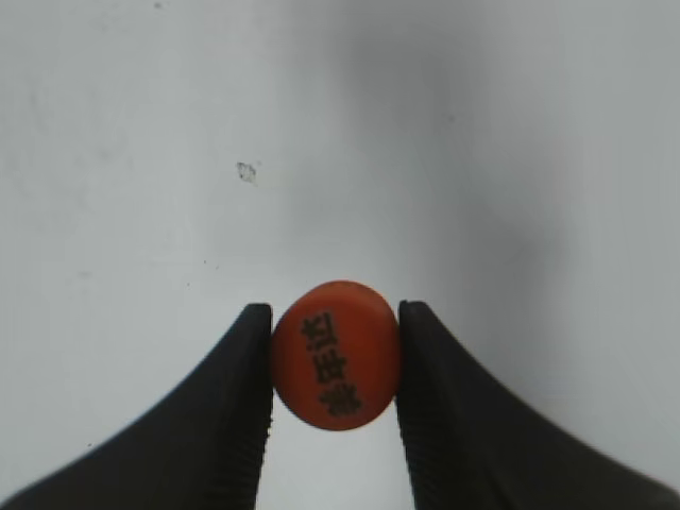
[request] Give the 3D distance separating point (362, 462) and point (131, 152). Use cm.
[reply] 15.9 cm
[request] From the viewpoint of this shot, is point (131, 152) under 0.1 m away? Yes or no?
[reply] no
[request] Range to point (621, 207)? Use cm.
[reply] 20.3 cm
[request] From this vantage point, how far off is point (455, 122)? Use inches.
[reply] 8.0 in
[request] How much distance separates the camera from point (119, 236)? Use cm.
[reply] 21.5 cm
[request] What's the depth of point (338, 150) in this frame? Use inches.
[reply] 8.1 in
